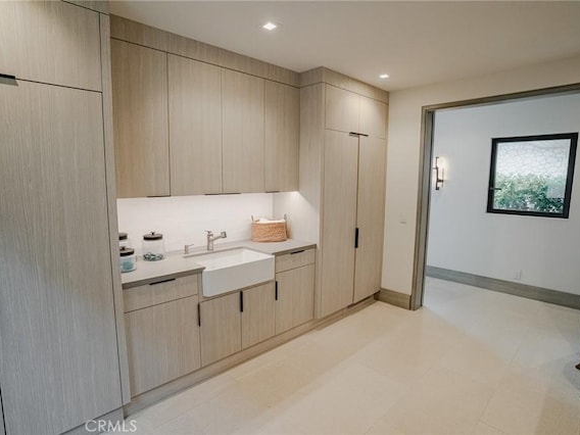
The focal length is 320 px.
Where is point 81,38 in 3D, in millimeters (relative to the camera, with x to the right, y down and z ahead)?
(-1127, -966, 1699)

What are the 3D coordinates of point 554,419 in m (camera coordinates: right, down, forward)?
(1.75, 1.33, 2.23)

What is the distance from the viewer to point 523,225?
4450 millimetres

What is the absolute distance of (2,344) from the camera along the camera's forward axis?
5.13 ft

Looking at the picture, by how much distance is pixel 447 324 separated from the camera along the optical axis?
3.67 m

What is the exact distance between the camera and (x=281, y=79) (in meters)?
3.13

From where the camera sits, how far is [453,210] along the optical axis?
199 inches

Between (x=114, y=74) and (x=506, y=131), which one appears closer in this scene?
(x=114, y=74)

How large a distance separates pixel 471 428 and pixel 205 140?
274 centimetres

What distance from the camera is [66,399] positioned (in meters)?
1.80

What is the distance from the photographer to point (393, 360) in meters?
2.88

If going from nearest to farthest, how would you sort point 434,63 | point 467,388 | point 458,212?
point 467,388 < point 434,63 < point 458,212

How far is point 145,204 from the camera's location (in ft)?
8.72

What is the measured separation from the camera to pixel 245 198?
3.43m

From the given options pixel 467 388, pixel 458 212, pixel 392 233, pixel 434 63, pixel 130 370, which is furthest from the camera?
pixel 458 212

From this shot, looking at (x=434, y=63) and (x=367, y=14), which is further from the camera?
(x=434, y=63)

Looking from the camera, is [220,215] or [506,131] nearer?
[220,215]

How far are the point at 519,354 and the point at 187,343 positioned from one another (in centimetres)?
294

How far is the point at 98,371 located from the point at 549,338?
13.3 ft

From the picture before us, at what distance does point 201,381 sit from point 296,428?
845 millimetres

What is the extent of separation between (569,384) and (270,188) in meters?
2.89

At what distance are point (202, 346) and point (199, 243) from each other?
0.98m

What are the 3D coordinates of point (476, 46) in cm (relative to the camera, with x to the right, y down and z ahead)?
(146, -135, 263)
